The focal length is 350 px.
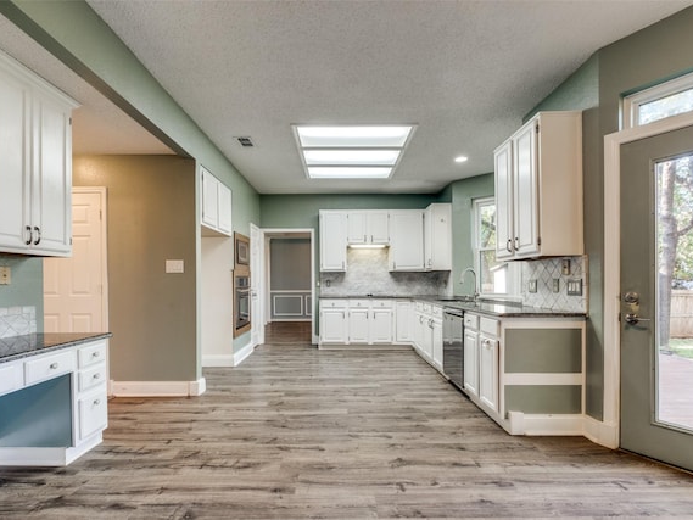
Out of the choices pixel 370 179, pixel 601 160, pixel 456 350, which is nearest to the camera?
pixel 601 160

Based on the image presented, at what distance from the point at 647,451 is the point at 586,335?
0.76 metres

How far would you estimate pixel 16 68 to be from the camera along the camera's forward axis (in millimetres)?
1950

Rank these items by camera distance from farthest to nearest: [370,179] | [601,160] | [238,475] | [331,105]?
[370,179]
[331,105]
[601,160]
[238,475]

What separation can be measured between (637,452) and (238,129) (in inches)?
161

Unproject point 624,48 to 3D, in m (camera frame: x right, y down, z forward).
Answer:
(1.82, -1.39, 2.34)

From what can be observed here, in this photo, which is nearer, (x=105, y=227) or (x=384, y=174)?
(x=105, y=227)

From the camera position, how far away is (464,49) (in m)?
2.31

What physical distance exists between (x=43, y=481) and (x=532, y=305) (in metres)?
3.87

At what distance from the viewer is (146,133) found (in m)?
2.91

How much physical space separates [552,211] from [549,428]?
5.24 feet

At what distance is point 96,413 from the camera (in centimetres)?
235

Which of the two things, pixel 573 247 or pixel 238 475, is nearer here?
pixel 238 475

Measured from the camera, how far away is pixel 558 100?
2871 millimetres

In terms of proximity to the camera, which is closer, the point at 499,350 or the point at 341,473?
the point at 341,473

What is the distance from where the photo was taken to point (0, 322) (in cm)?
211

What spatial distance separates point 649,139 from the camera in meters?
2.25

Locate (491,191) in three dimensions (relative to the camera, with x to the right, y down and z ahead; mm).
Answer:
(2118, -996, 5180)

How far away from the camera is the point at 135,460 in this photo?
87.4 inches

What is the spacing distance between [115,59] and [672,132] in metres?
3.41

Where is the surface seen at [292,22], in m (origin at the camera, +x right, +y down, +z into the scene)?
(-0.31, -1.39, 2.04)

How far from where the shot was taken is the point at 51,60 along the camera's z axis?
1.97 meters

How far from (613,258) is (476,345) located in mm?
1216
